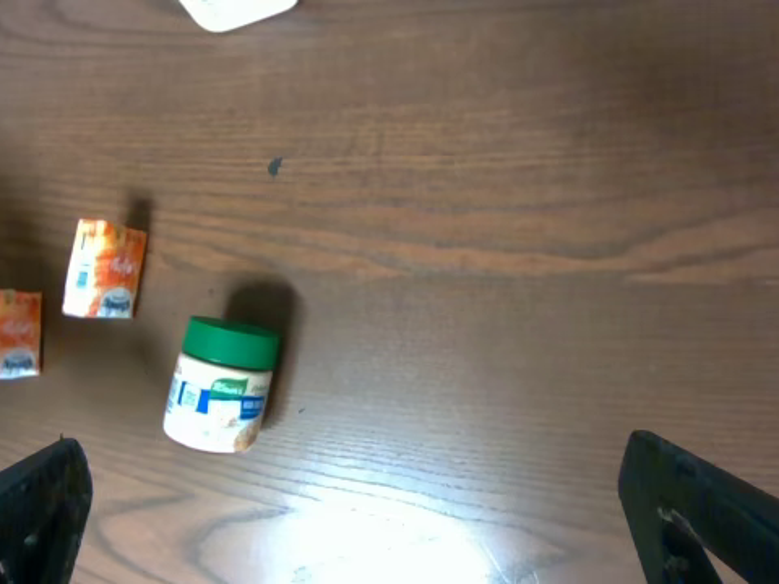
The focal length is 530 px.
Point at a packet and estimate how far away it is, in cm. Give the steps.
Pixel: (2, 309)
Endpoints: (1, 379), (3, 290)
Apparent size = √((3 - 1)² + (379 - 290)²) = 89 px
Real size ≈ 7.3 cm
Depth = focal length · real size / apparent size = 530 · 7.3 / 89 = 43.5 cm
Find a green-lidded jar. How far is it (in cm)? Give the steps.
Pixel: (229, 349)
Endpoints: (204, 450), (236, 323)
Apparent size = √((236 - 204)² + (450 - 323)²) = 131 px
Real size ≈ 8.7 cm
Depth = focal length · real size / apparent size = 530 · 8.7 / 131 = 35.2 cm
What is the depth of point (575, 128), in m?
0.357
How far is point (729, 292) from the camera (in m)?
0.325
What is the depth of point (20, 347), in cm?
44.6
